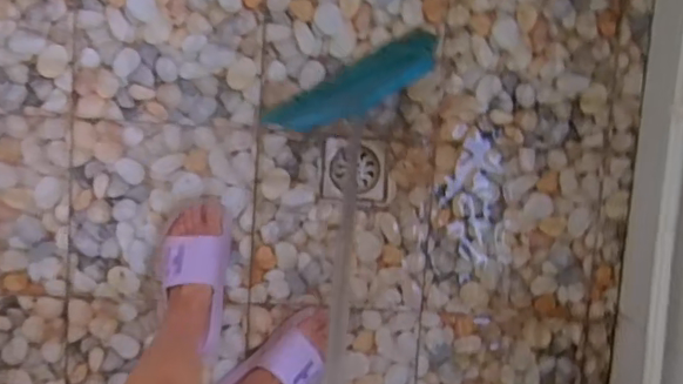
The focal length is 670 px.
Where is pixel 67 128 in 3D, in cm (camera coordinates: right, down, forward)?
(-47.1, -10.9, 115.1)

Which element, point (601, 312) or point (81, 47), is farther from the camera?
point (601, 312)

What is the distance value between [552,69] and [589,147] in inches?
6.33

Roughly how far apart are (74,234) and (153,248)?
0.136m

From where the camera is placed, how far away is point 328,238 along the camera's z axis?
1.201 metres

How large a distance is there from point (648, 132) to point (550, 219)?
23.0cm

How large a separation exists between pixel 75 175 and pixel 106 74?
0.184 metres

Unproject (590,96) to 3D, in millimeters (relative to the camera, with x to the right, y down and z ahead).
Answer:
(451, -172, 1191)

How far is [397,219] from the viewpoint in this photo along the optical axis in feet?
3.975

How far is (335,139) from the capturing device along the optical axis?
46.29 inches

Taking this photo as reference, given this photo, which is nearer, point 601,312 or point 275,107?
point 275,107

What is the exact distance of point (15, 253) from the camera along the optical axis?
1171 millimetres

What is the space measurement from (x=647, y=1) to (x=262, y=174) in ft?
2.465

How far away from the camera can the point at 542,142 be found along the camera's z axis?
3.953 ft

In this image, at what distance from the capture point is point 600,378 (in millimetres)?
1304

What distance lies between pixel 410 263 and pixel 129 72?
1.966ft

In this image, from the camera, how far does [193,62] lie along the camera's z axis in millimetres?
1141

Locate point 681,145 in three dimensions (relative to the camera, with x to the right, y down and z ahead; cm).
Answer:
(51.4, -7.1, 99.7)

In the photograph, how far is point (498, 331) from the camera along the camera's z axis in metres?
1.264

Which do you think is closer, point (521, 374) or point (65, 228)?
point (65, 228)

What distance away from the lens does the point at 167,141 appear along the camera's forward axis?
116.3 centimetres
